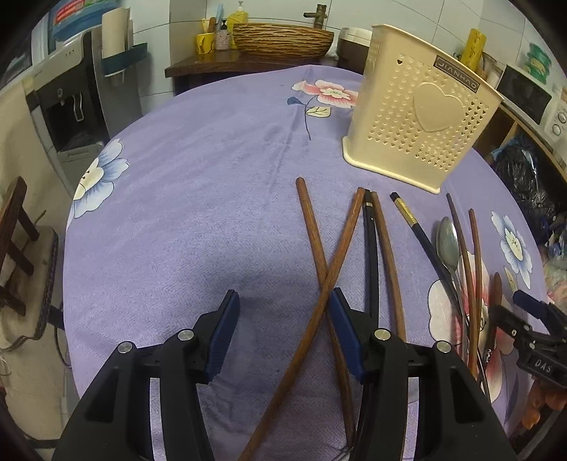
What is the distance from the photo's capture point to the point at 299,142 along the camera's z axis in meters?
0.226

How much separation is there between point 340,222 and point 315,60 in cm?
77.1

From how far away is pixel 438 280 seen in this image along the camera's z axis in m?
0.151

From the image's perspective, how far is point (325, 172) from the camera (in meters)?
0.204

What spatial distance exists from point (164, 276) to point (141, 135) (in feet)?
0.652

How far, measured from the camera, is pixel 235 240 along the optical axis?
150mm

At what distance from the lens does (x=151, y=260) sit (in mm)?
132

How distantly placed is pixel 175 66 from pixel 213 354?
0.842 meters

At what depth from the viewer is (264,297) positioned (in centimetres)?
13.0

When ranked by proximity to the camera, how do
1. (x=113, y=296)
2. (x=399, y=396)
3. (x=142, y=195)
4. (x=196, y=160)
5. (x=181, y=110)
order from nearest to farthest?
1. (x=399, y=396)
2. (x=113, y=296)
3. (x=142, y=195)
4. (x=196, y=160)
5. (x=181, y=110)

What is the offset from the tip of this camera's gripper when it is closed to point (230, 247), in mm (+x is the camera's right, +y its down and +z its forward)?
(-36, -28, 16)

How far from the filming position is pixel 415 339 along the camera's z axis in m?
0.123

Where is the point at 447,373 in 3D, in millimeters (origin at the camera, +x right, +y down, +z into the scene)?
(55, 46, 47)

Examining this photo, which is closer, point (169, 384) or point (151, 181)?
point (169, 384)

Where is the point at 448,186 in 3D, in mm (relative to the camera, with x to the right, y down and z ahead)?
(233, -73, 237)

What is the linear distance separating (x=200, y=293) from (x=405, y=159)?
229mm

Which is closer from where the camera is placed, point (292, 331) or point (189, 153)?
point (292, 331)

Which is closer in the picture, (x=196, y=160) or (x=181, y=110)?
(x=196, y=160)

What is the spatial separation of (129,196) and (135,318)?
0.367 feet

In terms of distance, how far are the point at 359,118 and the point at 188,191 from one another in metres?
0.173

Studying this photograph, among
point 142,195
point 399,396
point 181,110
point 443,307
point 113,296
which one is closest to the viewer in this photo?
point 399,396

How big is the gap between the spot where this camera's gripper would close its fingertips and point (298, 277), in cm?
1.7

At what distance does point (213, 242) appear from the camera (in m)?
0.147

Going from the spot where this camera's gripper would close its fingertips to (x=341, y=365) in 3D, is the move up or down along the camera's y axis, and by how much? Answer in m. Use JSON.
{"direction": "down", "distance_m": 0.040}

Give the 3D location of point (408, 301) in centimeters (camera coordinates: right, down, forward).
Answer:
(9.2, 4.8, 13.9)

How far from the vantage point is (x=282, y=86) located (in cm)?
33.3

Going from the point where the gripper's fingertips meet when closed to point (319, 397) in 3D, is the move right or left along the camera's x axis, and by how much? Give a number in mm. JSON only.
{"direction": "right", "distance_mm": 20}
